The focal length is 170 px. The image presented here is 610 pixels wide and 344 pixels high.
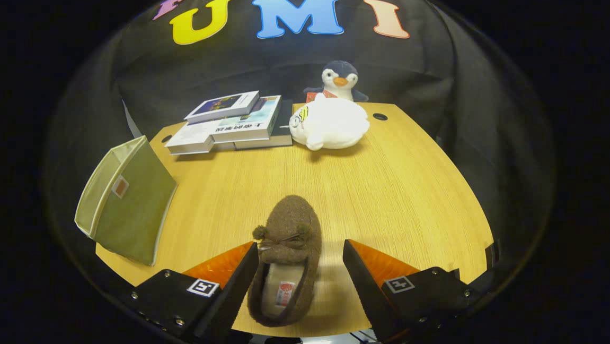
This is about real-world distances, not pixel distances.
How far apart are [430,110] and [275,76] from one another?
0.717 metres

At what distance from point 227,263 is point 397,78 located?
855 millimetres

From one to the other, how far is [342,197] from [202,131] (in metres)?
0.416

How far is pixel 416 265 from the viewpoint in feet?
0.683

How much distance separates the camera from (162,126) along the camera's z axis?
72.3 centimetres

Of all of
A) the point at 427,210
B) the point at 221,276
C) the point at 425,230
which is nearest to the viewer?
the point at 221,276

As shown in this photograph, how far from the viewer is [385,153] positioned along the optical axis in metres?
0.405

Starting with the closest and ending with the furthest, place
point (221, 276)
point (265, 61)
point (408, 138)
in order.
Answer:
point (221, 276) → point (408, 138) → point (265, 61)

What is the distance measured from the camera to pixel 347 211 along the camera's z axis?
303 mm

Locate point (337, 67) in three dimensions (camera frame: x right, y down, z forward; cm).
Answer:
(8.8, -32.0, 38.2)

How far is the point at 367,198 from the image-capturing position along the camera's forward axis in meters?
0.318

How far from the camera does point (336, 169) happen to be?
0.377 metres

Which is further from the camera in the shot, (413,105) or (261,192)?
(413,105)

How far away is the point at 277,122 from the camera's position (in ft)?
1.536

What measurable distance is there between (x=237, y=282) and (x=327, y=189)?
277 mm

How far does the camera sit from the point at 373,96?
2.165 ft

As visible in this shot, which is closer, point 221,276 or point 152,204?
point 221,276

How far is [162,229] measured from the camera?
0.278m

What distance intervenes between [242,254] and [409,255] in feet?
0.880

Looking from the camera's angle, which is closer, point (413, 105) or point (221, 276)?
point (221, 276)

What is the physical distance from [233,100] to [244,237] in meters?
0.498

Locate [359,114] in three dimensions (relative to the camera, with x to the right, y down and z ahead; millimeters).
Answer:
(127, -153, 371)

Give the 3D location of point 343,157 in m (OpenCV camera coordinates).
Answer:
(0.090, -0.040, 0.404)
